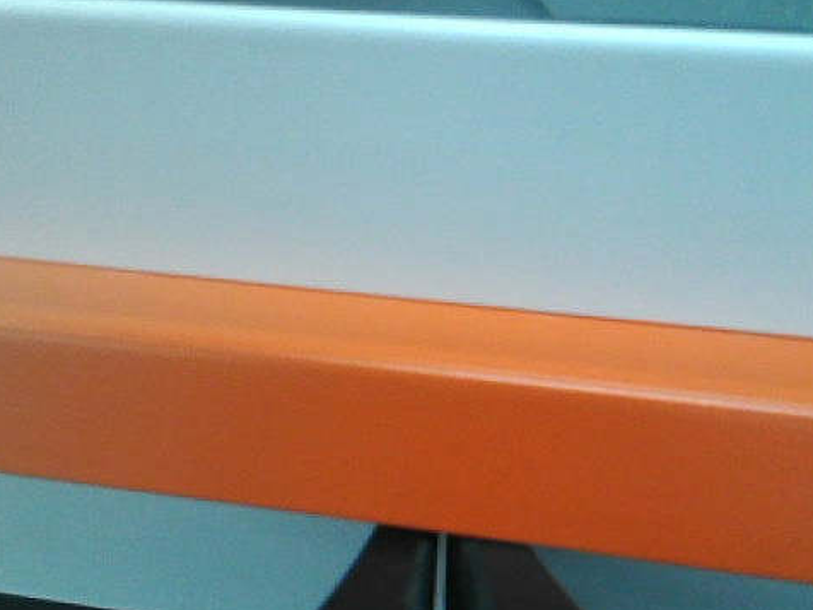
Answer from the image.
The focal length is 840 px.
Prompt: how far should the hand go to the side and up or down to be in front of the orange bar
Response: Shift it 37 mm to the right and 26 mm up.

